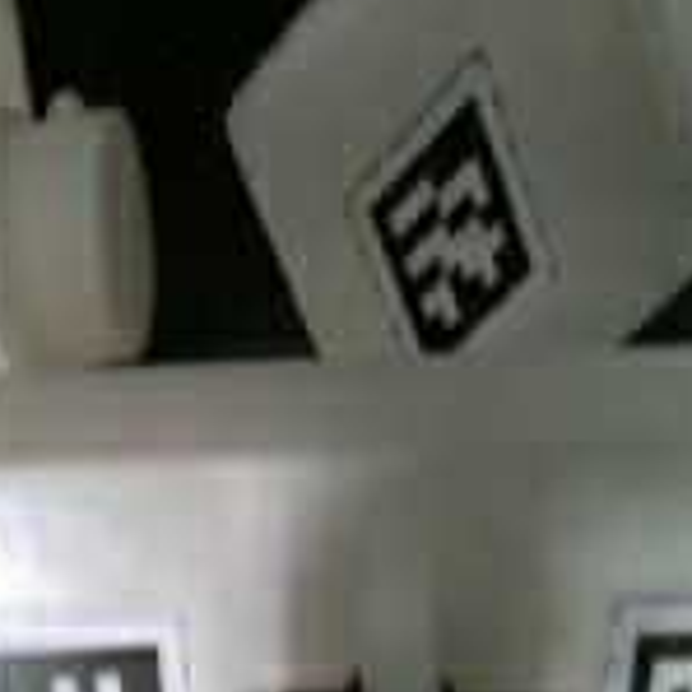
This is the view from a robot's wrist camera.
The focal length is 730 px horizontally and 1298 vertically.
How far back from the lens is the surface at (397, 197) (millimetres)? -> 120
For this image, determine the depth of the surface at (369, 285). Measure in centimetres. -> 12.3
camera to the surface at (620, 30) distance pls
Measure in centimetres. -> 11.3
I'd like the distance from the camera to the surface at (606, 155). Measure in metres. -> 0.117
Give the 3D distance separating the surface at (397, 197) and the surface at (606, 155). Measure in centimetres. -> 3.3
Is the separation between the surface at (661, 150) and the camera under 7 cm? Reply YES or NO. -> NO
